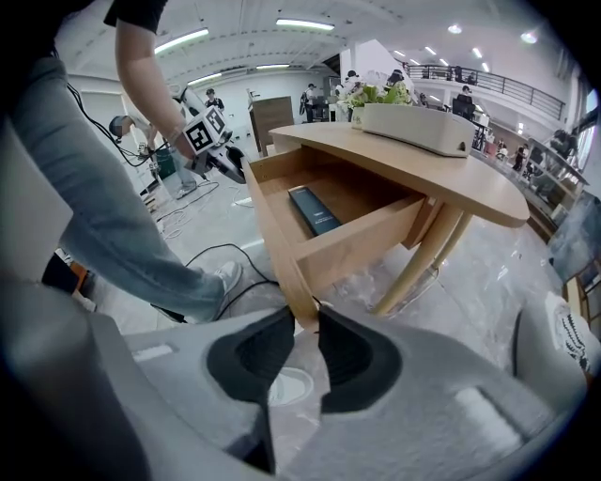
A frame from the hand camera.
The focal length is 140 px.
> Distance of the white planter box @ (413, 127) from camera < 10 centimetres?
No
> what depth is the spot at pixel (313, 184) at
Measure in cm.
31.7 centimetres
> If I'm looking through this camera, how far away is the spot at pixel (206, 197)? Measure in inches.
47.5 inches
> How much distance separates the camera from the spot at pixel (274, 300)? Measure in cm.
49.8 centimetres
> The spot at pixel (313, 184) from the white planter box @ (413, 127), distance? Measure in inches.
10.4 inches
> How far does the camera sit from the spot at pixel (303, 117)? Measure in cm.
491.1 centimetres
